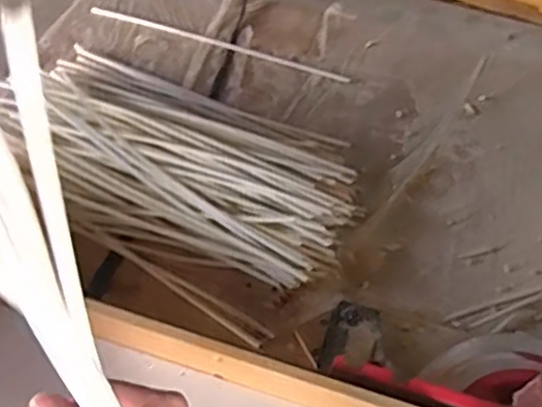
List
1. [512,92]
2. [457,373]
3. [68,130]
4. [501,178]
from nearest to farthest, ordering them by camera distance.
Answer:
1. [457,373]
2. [68,130]
3. [501,178]
4. [512,92]

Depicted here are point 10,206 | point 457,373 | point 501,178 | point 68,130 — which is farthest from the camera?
point 501,178

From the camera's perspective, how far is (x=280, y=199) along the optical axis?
0.851m

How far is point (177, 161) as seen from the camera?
87.0 centimetres

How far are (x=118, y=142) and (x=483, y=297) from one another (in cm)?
51.5

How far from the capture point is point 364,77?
42.62 inches

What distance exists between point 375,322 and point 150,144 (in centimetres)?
37.3

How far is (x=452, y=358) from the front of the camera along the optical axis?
681 mm

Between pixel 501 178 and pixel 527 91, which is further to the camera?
pixel 527 91

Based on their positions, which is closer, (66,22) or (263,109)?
(263,109)

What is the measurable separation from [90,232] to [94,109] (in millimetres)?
185

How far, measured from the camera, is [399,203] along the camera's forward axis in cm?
92.9

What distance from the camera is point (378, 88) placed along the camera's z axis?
42.01 inches

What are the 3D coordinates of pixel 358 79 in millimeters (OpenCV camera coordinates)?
(144, -204, 1078)

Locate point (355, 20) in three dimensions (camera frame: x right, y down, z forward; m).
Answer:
(0.151, -0.325, 1.170)

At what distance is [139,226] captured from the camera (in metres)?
0.833

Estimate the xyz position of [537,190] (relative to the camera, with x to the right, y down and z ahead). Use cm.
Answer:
(38.7, -1.8, 95.3)

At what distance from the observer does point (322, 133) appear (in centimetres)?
98.7

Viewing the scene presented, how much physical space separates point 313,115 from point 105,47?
0.364 meters

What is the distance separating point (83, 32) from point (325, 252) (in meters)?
0.592

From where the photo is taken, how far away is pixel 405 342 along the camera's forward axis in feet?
2.529

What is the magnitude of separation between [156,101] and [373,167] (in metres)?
0.336

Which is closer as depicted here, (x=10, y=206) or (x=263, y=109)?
(x=10, y=206)
